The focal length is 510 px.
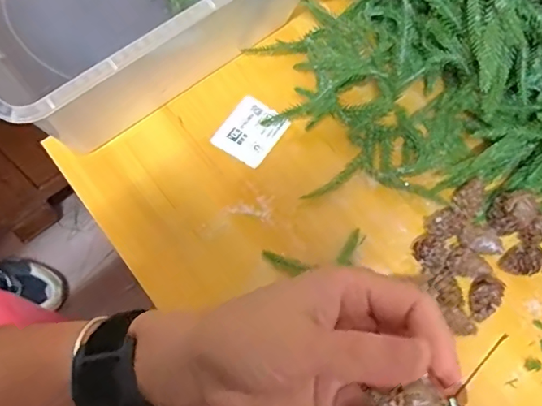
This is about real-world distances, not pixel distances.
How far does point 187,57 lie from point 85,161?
0.127 metres

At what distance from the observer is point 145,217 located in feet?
1.389

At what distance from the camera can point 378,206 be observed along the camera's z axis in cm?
42.3

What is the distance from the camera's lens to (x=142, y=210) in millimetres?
424

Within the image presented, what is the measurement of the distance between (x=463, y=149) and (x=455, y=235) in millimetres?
87

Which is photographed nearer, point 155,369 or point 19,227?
point 155,369

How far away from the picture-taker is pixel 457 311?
1.233ft

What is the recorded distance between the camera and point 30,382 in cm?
26.8

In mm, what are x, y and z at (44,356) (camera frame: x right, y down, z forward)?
(-123, 84, 272)

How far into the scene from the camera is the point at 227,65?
0.476 m

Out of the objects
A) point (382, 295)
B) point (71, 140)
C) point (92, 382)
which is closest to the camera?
point (382, 295)

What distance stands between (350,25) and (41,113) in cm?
29.8

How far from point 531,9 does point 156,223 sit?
32.8cm

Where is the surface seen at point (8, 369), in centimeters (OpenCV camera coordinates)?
(-14.0, 9.0, 26.8)

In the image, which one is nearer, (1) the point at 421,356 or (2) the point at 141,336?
(1) the point at 421,356

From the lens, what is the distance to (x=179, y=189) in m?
0.429

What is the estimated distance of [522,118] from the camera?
406mm

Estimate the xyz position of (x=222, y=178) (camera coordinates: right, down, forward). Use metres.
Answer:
(-0.041, -0.021, 0.432)

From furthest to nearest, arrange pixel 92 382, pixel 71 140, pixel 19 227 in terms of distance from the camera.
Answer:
pixel 19 227
pixel 71 140
pixel 92 382

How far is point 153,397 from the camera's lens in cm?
23.2

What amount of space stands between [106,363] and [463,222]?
0.287 metres

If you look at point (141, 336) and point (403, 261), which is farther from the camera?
point (403, 261)

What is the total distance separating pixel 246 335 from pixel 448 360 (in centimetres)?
8.2
